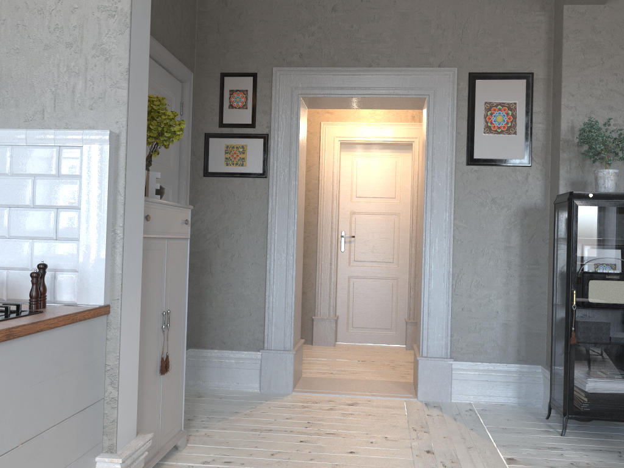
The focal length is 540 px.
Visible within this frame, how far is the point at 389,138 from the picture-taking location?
5.76 meters

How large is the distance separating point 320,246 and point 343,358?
1.24 meters

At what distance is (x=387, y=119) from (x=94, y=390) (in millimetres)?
4421

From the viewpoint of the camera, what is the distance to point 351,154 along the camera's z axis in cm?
596

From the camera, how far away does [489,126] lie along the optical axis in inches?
153

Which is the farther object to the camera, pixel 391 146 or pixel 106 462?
pixel 391 146

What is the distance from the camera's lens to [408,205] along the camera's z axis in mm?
5903

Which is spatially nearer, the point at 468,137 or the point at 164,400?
the point at 164,400

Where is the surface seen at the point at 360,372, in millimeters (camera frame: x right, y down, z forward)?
(216, 1190, 4634)

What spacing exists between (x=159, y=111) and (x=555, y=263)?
256cm

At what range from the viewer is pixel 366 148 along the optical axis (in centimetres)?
595

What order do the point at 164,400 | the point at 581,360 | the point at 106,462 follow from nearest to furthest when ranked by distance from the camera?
the point at 106,462 → the point at 164,400 → the point at 581,360

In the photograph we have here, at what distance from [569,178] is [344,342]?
10.3ft

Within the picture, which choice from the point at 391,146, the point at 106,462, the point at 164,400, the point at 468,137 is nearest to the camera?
the point at 106,462

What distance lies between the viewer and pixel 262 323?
401 centimetres

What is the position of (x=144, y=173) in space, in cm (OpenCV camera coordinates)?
(-79, -25, 223)

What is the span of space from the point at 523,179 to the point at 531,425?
1.67 meters

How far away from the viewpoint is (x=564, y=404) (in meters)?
3.24

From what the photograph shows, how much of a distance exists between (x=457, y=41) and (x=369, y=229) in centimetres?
247

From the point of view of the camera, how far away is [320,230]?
228 inches

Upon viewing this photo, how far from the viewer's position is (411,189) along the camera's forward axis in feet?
19.3

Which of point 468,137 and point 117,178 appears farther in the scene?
point 468,137

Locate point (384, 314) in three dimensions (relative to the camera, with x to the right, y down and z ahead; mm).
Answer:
(535, 876, 5903)
